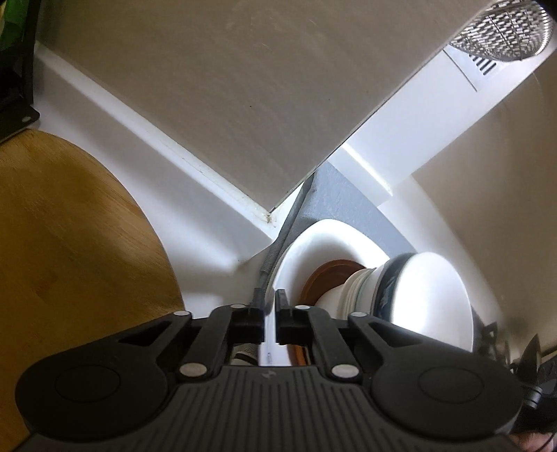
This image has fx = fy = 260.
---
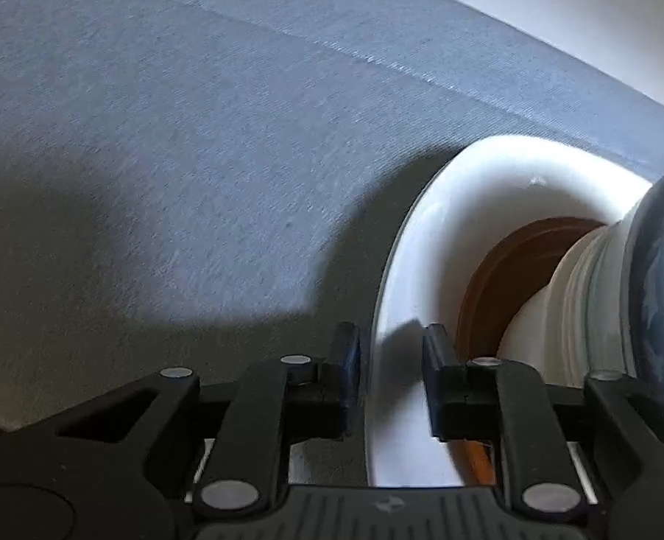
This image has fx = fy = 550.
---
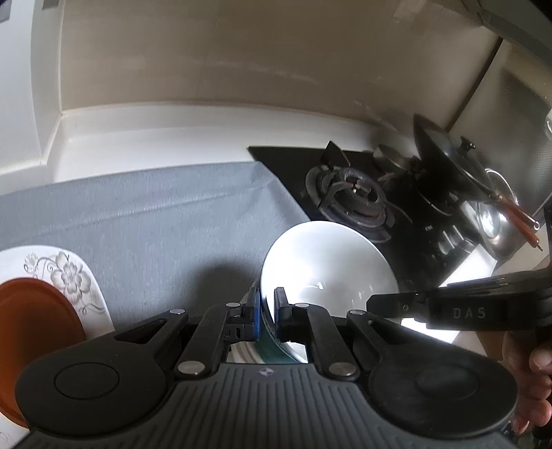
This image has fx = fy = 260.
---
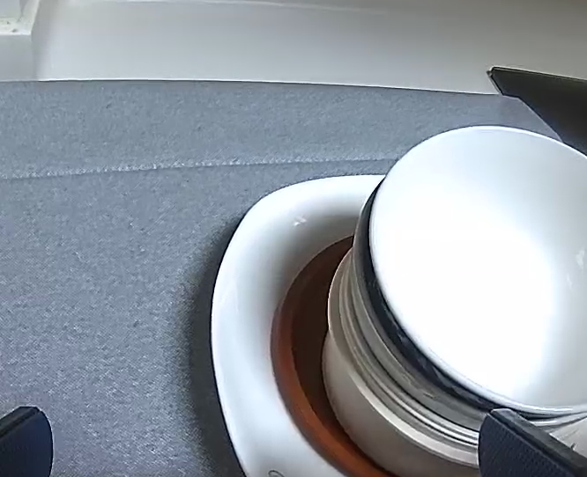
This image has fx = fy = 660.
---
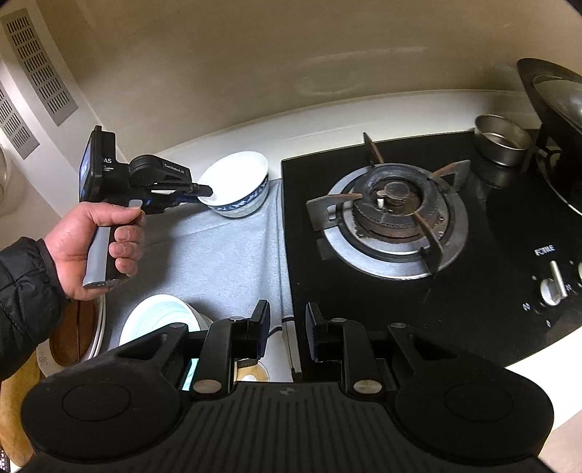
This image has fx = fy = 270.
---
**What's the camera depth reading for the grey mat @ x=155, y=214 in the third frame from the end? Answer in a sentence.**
The depth of the grey mat @ x=155, y=214 in the third frame from the end is 319 mm.

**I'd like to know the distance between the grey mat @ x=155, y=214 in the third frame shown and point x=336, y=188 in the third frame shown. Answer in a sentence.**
Going straight from the grey mat @ x=155, y=214 in the third frame shown to point x=336, y=188 in the third frame shown covers 280 mm.

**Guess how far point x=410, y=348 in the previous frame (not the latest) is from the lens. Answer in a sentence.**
Point x=410, y=348 in the previous frame (not the latest) lies at roughly 211 mm from the camera.

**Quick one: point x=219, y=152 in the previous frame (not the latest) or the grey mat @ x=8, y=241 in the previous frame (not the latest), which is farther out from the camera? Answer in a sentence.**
Between point x=219, y=152 in the previous frame (not the latest) and the grey mat @ x=8, y=241 in the previous frame (not the latest), the one that lies farther from the camera is point x=219, y=152 in the previous frame (not the latest).

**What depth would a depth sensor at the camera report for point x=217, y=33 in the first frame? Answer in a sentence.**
Point x=217, y=33 in the first frame sits 116 mm from the camera.

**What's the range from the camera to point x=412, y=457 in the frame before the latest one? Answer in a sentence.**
Point x=412, y=457 in the frame before the latest one appears at a camera distance of 241 mm.

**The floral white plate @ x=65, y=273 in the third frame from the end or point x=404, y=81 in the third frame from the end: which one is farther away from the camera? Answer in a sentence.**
Of the two, the floral white plate @ x=65, y=273 in the third frame from the end and point x=404, y=81 in the third frame from the end, the farther is point x=404, y=81 in the third frame from the end.

